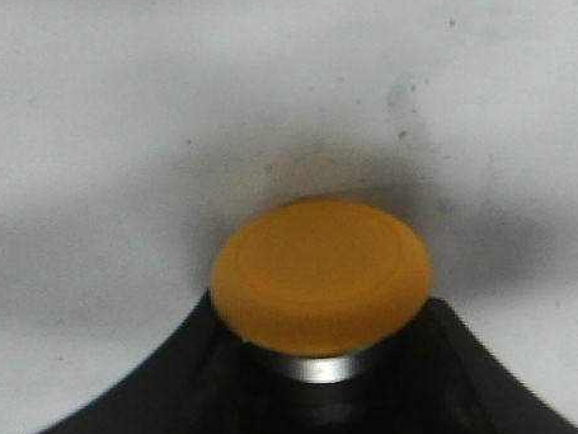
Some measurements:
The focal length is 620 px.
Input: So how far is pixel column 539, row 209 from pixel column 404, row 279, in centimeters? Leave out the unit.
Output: 4.6
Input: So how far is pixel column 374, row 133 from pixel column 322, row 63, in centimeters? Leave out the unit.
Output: 1.7
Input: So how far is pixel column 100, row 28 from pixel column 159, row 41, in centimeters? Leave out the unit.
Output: 0.9
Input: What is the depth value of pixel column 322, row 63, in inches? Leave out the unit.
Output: 4.4
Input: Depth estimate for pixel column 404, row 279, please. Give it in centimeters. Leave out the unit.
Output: 10.5
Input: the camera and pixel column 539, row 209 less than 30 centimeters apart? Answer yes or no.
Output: yes
